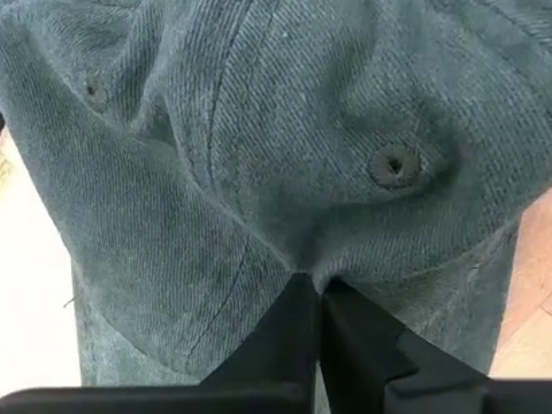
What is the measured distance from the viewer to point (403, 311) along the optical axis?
0.104 metres

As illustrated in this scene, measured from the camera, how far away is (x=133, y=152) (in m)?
0.106

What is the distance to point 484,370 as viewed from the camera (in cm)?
12.9

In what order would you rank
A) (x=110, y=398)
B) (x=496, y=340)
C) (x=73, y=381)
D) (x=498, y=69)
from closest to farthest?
1. (x=110, y=398)
2. (x=498, y=69)
3. (x=496, y=340)
4. (x=73, y=381)

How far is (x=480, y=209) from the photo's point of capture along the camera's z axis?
0.083 m

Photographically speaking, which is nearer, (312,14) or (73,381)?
(312,14)

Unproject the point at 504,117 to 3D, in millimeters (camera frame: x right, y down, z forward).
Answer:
(39, -15, 74)

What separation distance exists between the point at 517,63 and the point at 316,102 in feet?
0.114

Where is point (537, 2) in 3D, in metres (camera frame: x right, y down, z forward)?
(0.046, -0.036, 0.077)

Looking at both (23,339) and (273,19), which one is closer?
(273,19)

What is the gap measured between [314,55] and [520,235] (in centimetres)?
9.2

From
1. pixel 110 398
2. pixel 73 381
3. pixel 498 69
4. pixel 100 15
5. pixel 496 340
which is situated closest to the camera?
pixel 110 398

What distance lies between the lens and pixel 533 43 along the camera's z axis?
75 mm

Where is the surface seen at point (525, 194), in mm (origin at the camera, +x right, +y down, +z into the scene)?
(47, -2, 82)

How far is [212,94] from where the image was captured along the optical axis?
8.0 cm

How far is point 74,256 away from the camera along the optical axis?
4.80 inches

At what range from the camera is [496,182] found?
7.9 centimetres

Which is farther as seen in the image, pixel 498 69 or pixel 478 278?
pixel 478 278

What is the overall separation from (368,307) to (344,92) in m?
0.041

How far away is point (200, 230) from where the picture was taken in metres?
0.108

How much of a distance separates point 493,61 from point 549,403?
6.0cm

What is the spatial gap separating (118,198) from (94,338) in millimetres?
61

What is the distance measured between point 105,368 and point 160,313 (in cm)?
4.6
